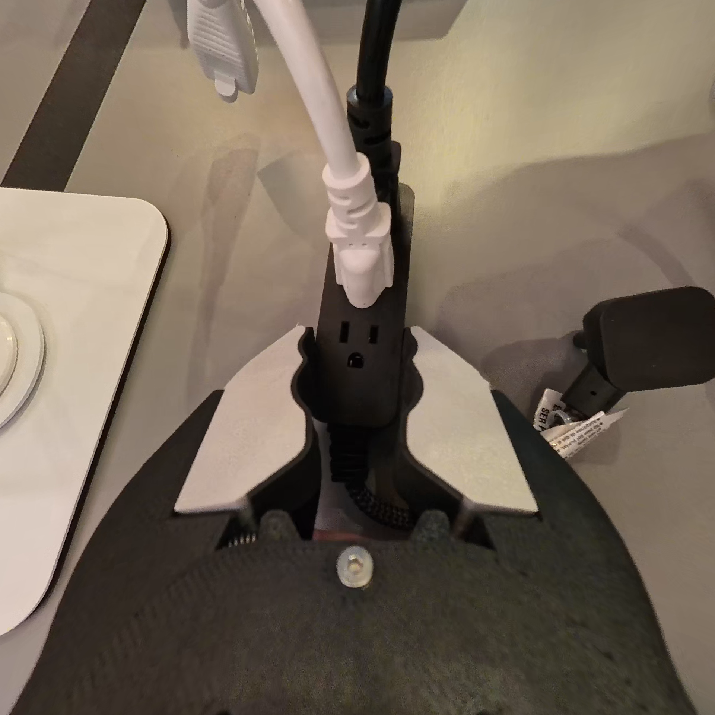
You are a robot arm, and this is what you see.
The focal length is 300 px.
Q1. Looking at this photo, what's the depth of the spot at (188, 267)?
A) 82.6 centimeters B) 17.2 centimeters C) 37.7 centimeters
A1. B

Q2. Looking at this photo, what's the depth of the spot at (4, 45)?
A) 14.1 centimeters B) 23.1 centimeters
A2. B

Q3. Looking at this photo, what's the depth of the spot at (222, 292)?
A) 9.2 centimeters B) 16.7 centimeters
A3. B

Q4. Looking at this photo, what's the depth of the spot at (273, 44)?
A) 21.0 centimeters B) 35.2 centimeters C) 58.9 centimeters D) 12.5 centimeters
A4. A

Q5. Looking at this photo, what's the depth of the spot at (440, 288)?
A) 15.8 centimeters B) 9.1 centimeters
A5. A

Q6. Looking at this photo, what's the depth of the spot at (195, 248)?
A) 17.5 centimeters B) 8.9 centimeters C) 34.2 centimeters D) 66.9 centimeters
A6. A

